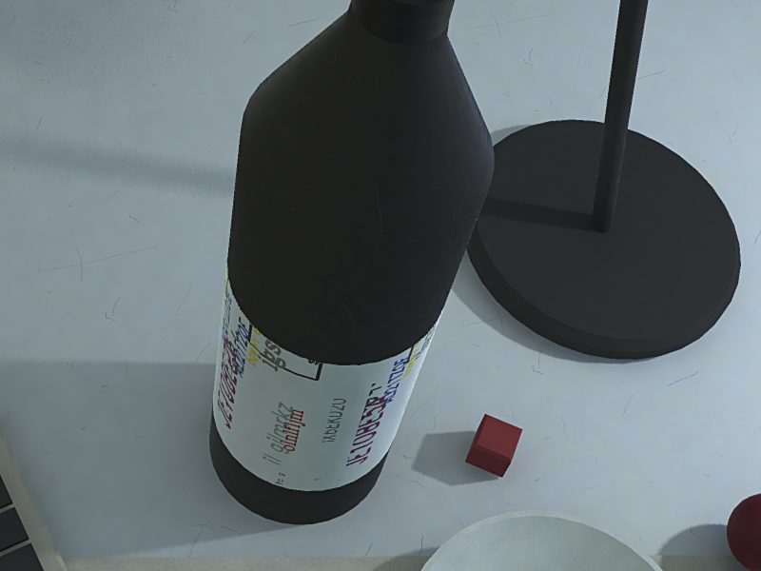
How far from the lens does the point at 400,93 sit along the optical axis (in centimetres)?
37.2

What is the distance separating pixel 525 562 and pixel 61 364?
0.816 ft

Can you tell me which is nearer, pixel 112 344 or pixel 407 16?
pixel 407 16

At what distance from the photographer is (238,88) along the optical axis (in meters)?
0.733

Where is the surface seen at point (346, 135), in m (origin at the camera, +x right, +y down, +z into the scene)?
(-0.010, -0.046, 0.379)

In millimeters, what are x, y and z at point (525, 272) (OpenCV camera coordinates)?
(79, -7, 669)

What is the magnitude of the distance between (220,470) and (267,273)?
0.185m

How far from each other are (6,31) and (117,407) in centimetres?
26.1

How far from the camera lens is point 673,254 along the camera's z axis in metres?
0.693

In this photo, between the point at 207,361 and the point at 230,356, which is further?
the point at 207,361

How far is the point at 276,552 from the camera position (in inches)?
22.74

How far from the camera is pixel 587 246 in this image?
27.00 inches

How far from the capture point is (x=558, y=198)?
70.2 cm

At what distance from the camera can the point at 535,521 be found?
1.908 feet

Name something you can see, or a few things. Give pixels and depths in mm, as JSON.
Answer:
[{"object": "cube", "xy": [494, 445], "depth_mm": 604}]

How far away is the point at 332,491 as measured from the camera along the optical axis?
0.560 meters

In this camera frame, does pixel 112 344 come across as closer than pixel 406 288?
No

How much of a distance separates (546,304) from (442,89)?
29.8cm
